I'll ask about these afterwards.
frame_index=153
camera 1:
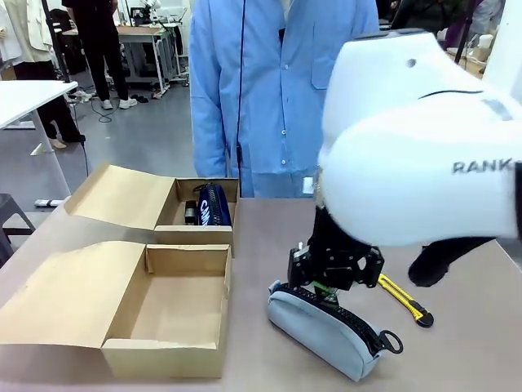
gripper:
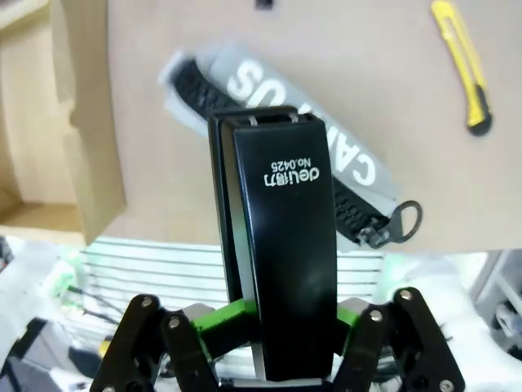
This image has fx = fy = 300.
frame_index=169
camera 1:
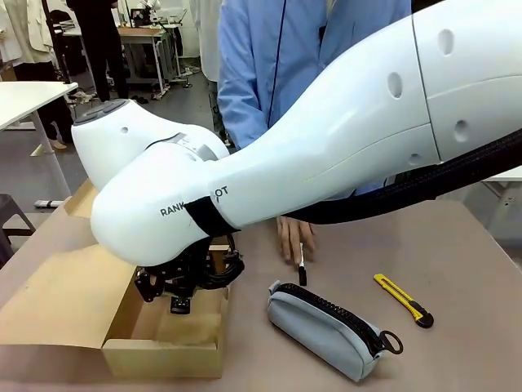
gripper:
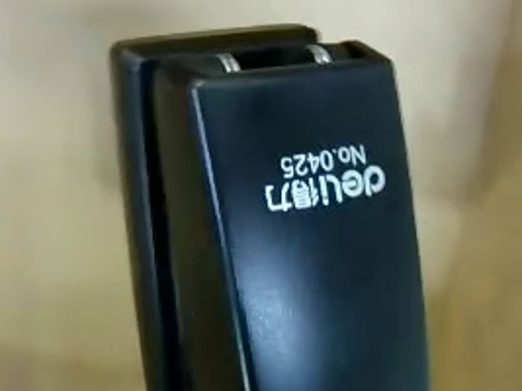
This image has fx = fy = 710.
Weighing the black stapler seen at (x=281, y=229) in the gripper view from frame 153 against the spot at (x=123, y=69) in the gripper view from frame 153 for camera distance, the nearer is the black stapler seen at (x=281, y=229) in the gripper view from frame 153.
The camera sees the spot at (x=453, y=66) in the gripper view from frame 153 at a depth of 23.3 cm.
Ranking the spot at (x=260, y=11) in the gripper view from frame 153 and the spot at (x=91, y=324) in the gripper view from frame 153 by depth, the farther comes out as the spot at (x=91, y=324) in the gripper view from frame 153.
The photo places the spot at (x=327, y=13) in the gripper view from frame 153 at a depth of 22.5 cm.
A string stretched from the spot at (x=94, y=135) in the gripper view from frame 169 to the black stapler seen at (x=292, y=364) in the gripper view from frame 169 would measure 13.1 cm.
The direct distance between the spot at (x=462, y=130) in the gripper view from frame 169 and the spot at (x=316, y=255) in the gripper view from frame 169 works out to 14.1 cm.
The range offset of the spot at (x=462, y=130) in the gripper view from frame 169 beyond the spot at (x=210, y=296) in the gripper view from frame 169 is 12.5 cm.
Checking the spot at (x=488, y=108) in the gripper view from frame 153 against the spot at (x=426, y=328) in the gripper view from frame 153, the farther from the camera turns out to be the spot at (x=488, y=108) in the gripper view from frame 153.
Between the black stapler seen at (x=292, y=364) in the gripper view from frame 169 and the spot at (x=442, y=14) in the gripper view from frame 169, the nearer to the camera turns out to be the black stapler seen at (x=292, y=364) in the gripper view from frame 169.
